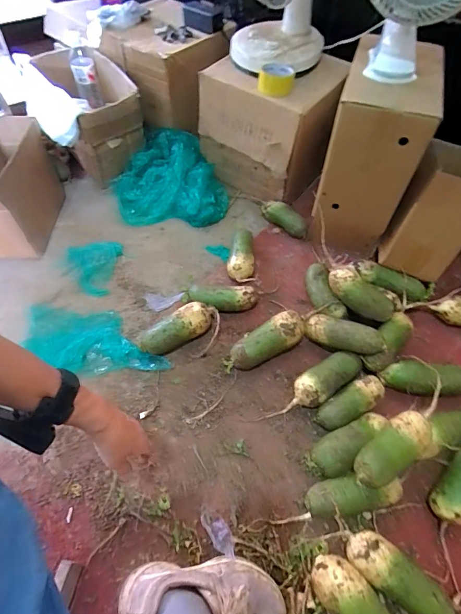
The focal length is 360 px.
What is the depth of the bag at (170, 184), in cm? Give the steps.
Opposite edges: (112, 190), (226, 190)
True span ≈ 34.2 cm
Apparent span = 226 - 112 = 114 px
Distance from the camera = focal length · true span / apparent span = 360 · 34.2 / 114 = 108.0 cm
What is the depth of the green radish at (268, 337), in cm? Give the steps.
Opposite edges: (225, 366), (303, 320)
True span ≈ 20.2 cm
Apparent span = √((303 - 225)² + (366 - 320)²) = 91 px
Distance from the camera = focal length · true span / apparent span = 360 · 20.2 / 91 = 79.9 cm
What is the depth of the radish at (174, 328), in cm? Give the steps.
Opposite edges: (144, 352), (211, 307)
True span ≈ 18.4 cm
Apparent span = √((211 - 144)² + (352 - 307)²) = 81 px
Distance from the camera = focal length · true span / apparent span = 360 · 18.4 / 81 = 81.8 cm
